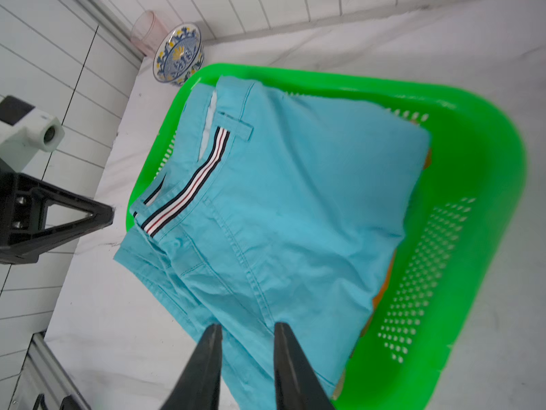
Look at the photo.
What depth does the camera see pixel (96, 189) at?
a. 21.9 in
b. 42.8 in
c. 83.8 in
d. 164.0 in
a
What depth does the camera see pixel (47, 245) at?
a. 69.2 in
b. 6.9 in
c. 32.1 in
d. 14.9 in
b
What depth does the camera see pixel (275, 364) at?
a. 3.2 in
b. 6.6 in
a
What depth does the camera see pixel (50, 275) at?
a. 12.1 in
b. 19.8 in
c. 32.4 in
b
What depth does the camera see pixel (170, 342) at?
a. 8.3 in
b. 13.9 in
b
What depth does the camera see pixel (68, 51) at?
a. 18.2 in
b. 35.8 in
a
